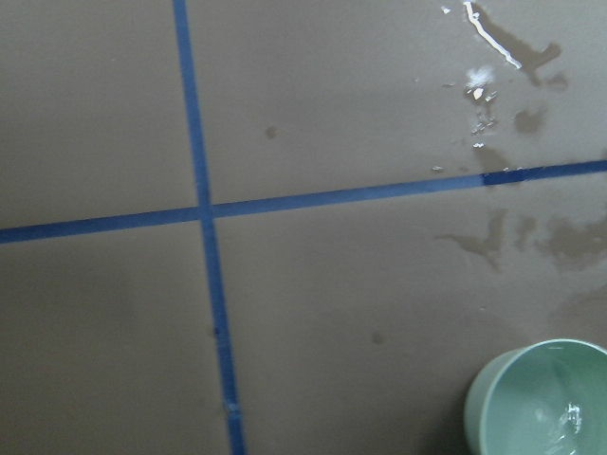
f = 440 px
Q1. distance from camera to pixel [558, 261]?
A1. 13.2 in

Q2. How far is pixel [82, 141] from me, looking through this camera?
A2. 11.9 in

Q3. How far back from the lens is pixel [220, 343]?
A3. 11.5 in

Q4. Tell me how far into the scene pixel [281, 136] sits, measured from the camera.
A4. 12.7 in

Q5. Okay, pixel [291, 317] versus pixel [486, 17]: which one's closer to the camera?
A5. pixel [291, 317]

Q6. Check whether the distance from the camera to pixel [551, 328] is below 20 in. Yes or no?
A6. yes

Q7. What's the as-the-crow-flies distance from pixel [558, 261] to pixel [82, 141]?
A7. 14.0 in

